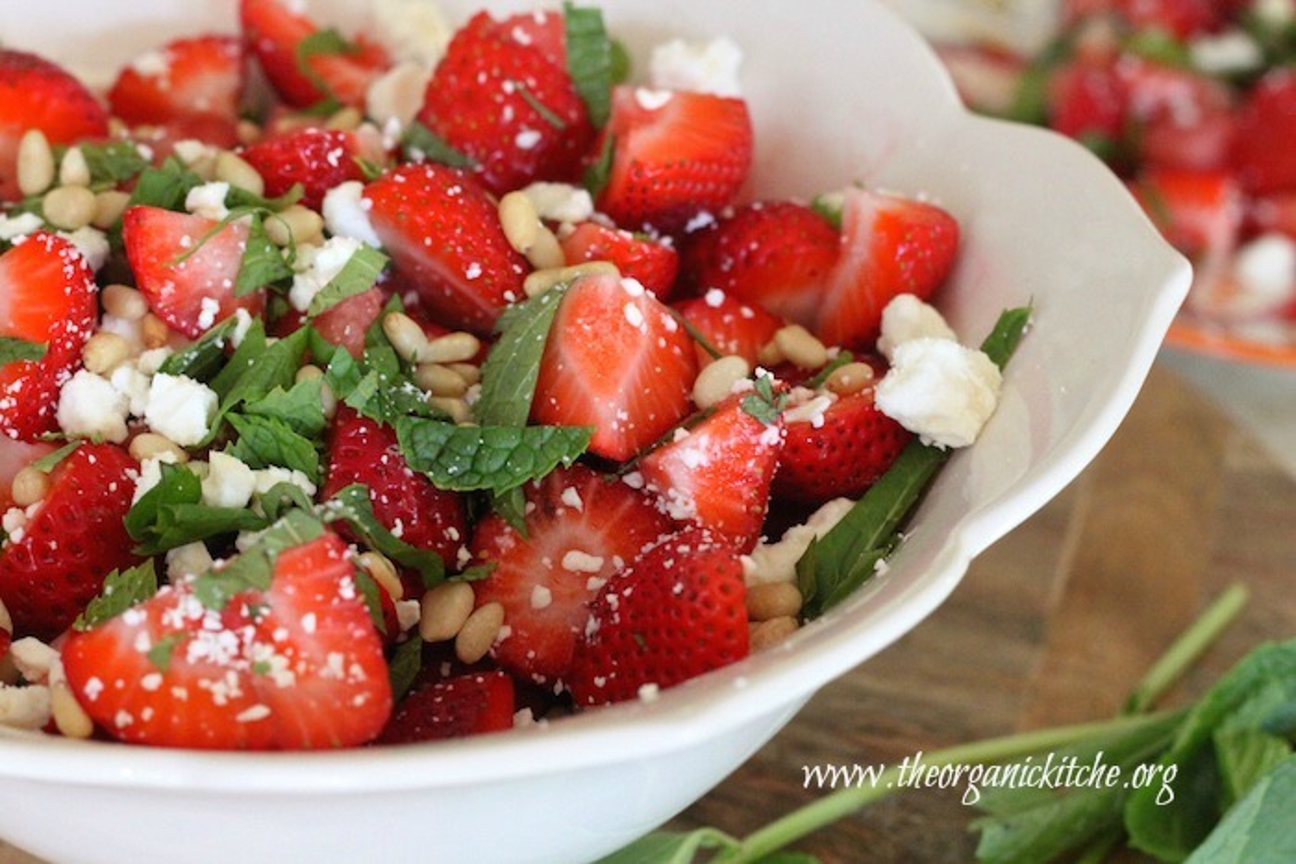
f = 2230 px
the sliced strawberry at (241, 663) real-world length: 36 millimetres
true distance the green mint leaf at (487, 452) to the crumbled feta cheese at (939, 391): 61 millimetres
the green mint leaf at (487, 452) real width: 8 millimetres
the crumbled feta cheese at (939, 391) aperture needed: 16 millimetres
